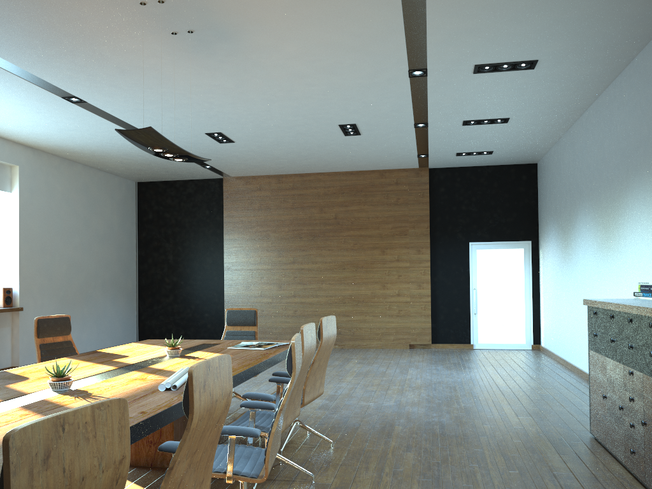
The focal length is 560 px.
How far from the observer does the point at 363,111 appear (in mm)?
7630

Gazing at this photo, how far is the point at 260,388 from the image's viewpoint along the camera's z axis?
297 inches

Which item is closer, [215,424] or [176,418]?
[215,424]

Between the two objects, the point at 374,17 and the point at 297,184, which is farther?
the point at 297,184

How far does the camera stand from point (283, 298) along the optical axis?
475 inches

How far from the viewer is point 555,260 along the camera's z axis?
9768 mm

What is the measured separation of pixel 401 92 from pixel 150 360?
4389 millimetres

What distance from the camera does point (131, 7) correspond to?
4685 mm

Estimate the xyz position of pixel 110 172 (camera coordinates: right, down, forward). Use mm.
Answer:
(-4473, -2028, 11706)

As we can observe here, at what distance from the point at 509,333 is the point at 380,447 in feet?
23.8

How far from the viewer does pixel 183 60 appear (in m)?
5.82

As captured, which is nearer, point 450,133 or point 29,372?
point 29,372

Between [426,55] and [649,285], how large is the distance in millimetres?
3051

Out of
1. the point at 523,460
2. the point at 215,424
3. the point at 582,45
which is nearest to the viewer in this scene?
the point at 215,424

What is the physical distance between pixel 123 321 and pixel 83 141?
14.7 feet

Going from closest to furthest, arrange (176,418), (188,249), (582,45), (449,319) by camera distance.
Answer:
(176,418)
(582,45)
(449,319)
(188,249)

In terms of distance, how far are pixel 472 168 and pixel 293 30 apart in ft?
23.4

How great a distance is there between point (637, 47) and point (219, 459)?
5513 mm

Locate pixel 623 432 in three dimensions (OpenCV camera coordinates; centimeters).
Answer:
(222, 121, 420)

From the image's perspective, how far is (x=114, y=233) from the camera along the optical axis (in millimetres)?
11914

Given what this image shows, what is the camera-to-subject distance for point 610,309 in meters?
4.38

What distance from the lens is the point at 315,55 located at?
18.8 feet

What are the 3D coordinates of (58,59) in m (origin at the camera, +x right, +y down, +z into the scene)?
(-2.73, -2.15, 5.75)
